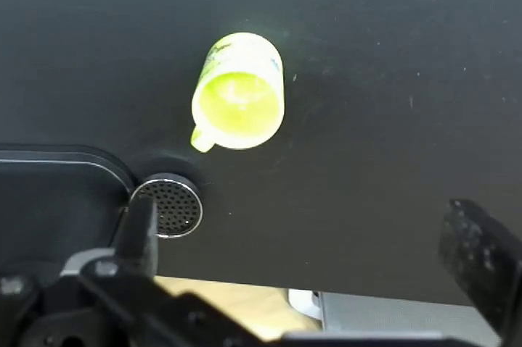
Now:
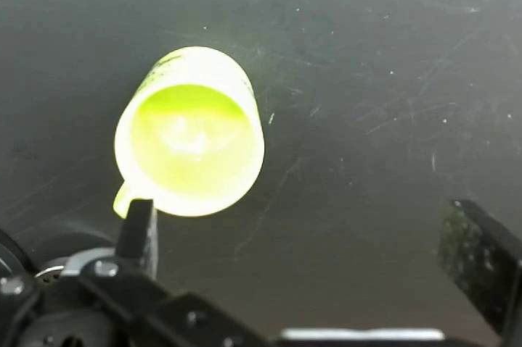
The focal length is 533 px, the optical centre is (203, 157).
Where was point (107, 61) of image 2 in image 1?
[181, 44]
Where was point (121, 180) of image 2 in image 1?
[194, 124]
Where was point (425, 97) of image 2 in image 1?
[403, 59]
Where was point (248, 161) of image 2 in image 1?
[274, 114]
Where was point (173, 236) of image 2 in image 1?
[230, 158]
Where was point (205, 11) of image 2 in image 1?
[246, 8]
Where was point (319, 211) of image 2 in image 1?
[331, 139]
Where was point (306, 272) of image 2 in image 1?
[324, 180]
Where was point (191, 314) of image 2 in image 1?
on the gripper
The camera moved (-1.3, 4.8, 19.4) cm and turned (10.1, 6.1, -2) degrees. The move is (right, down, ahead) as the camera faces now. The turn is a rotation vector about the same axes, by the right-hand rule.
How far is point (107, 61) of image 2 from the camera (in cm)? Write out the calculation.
Match in image 1: (181, 44)
Lens distortion: small
With the camera's turn undone = (181, 44) rotated by (-10.1, -6.1, 2) degrees = (127, 137)
Disparity in y = 137 - 61 = 76 px
Pixels from centre = 137 - 157 = -20 px
Depth = (focal length * move down - pixels from centre * move ahead) / disparity = (533 * 4.8 - (-20) * 19.4) / 76 = (2558.4 - (-388)) / 76 = 2946.4 / 76 = 38.8 cm
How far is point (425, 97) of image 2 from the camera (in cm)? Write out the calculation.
Match in image 1: (403, 59)
Lens distortion: small
With the camera's turn undone = (403, 59) rotated by (-10.1, -6.1, 2) degrees = (339, 161)
Disparity in x = 339 - 425 = -86 px
Pixels from centre = 339 - 203 = 136 px
Depth = (focal length * move right - pixels from centre * move ahead) / disparity = (533 * (-1.3) - 136 * 19.4) / (-86) = (-692.9 - 2638.4) / (-86) = -3331.3 / (-86) = 38.7 cm
